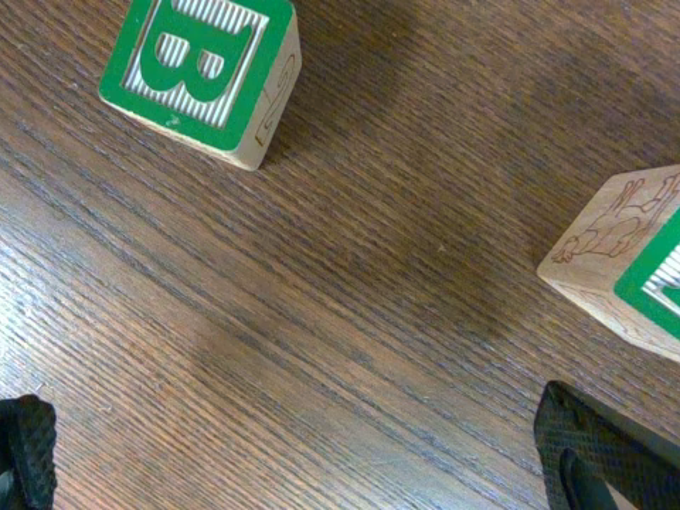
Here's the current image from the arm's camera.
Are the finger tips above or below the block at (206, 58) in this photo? below
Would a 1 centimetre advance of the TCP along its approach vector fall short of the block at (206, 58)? yes
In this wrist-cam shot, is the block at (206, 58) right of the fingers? no
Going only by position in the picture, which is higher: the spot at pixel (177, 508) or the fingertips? the fingertips
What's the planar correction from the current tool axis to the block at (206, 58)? 13 mm to the left, 68 mm up
